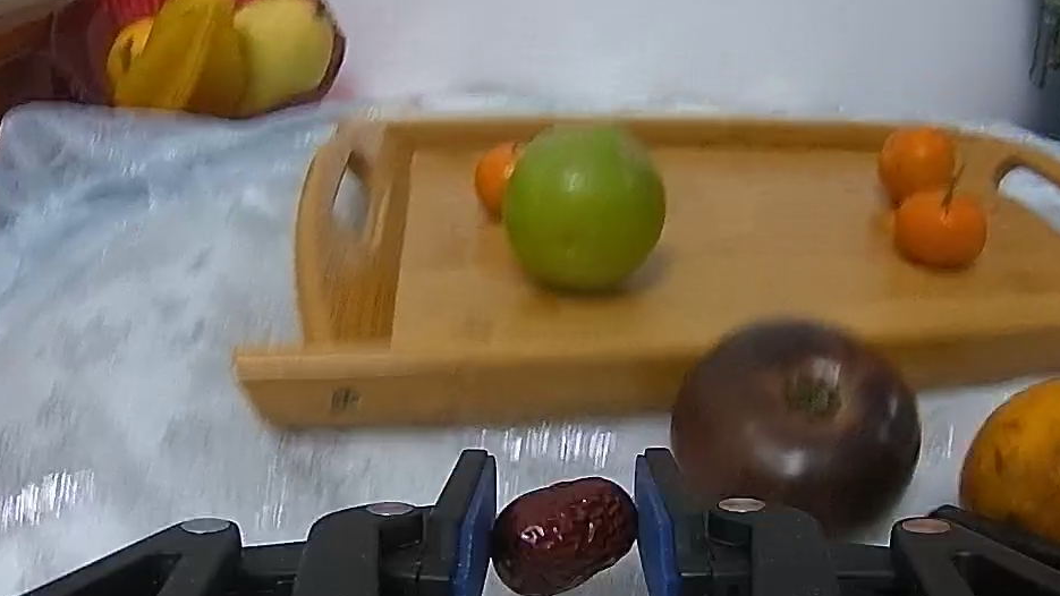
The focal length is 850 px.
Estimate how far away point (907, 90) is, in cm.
82.0
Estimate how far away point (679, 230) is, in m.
0.37
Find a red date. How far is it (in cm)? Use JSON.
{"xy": [565, 535], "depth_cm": 13.1}
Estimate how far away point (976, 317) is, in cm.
26.2
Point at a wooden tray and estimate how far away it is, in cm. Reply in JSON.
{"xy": [773, 260], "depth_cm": 34.5}
